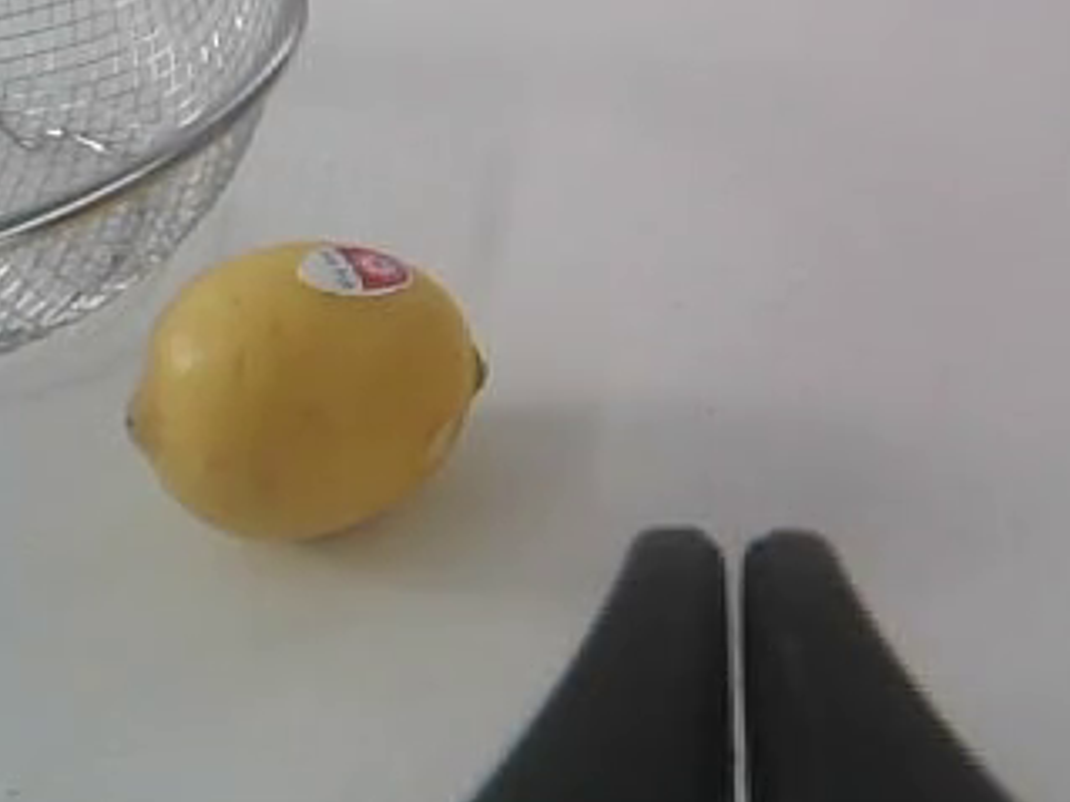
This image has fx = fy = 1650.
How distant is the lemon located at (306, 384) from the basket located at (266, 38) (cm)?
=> About 10.7 cm.
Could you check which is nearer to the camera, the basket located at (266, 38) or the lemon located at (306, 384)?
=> The lemon.
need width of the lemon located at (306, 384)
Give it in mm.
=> About 63 mm.
